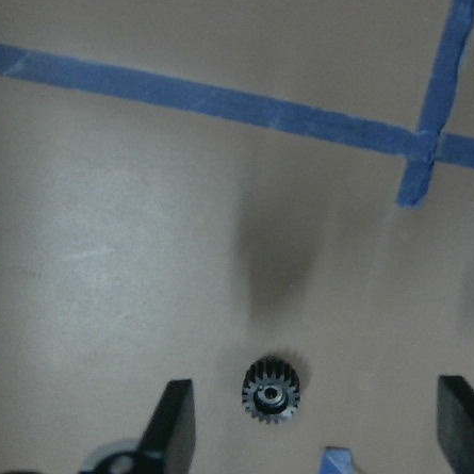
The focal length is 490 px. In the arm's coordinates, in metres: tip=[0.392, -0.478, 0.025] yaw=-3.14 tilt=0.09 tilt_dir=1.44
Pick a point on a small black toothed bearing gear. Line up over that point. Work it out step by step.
Small black toothed bearing gear: pixel (271, 388)
Spot straight below the gripper: (310, 358)
Error right in the picture ≈ -0.015 m
Error up in the picture ≈ -0.010 m
Picture right, in the arm's axes = (cos(yaw), sin(yaw)) = (cos(-3.14), sin(-3.14)) = (-1.000, -0.002)
Picture up, in the arm's axes = (-sin(yaw), cos(yaw)) = (0.002, -1.000)
Move = error right × picture right + error up × picture up = -0.015 × (-1.000, -0.002) + (-0.010) × (0.002, -1.000) = (0.015, 0.010) m
Goal = tip + move = (0.392, -0.478) + (0.015, 0.010) = (0.407, -0.468) m
Length of the move = √(0.015² + 0.010²) = 0.018 m
Lined up already (within 0.02 m)? 0.018 < 0.02, so yes
